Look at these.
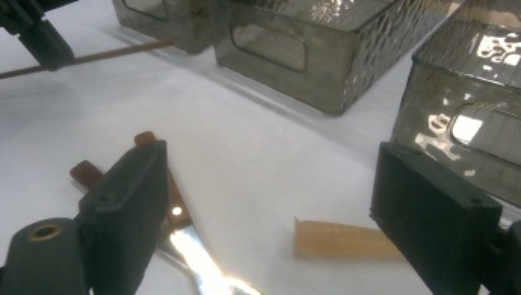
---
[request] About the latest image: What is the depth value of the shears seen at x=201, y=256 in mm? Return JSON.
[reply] {"value_mm": 194}
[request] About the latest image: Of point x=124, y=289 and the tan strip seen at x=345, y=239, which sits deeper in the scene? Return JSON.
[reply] {"value": "tan strip seen at x=345, y=239"}
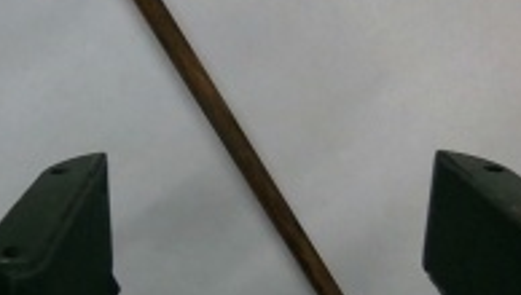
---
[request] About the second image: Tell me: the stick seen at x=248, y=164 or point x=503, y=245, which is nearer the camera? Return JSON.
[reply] {"value": "point x=503, y=245"}
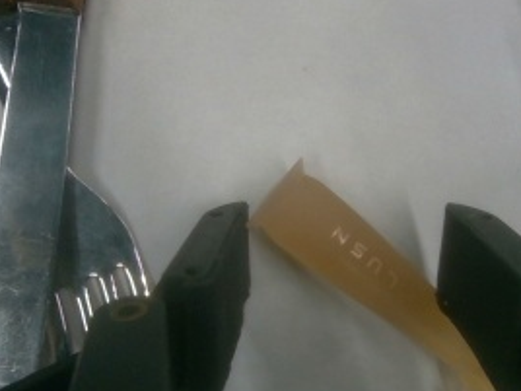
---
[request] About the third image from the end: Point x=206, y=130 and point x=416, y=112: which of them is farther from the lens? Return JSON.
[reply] {"value": "point x=206, y=130"}
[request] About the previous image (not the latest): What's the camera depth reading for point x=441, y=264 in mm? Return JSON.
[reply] {"value_mm": 101}
